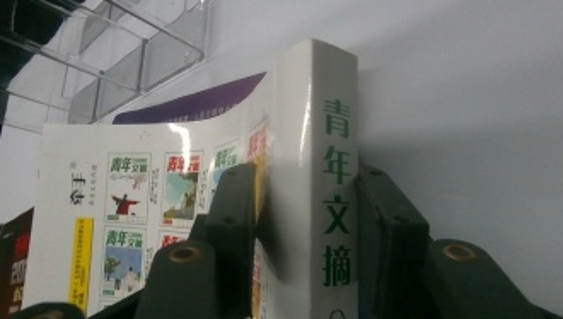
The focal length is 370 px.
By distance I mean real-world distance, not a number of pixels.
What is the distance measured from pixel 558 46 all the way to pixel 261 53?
131mm

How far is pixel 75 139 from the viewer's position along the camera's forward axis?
0.19 meters

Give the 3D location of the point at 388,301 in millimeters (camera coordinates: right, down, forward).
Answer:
(22, 29, 76)

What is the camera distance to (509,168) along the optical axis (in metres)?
0.11

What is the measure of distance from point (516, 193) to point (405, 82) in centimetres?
5.5

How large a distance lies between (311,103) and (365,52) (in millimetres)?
78

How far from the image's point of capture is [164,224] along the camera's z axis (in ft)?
0.58

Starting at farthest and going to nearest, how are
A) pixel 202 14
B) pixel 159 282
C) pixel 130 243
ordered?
pixel 202 14 > pixel 130 243 > pixel 159 282

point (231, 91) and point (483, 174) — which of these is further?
point (231, 91)

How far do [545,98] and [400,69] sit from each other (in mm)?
49

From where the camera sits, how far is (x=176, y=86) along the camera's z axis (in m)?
0.25

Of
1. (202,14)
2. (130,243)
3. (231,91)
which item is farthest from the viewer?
(202,14)

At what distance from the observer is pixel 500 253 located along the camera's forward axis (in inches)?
4.31

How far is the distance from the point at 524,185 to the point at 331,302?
0.07m

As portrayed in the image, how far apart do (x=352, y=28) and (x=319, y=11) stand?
0.080 feet

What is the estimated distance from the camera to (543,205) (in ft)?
0.35

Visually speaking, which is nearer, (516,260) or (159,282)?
(159,282)

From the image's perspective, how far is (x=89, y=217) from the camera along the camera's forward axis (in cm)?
18.7

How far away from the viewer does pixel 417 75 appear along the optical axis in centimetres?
14.0

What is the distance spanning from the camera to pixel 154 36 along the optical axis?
11.18 inches

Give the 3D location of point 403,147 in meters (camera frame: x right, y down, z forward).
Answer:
(0.044, -0.004, 0.137)

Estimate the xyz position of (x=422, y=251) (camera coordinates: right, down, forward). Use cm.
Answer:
(2.7, 1.8, 7.3)
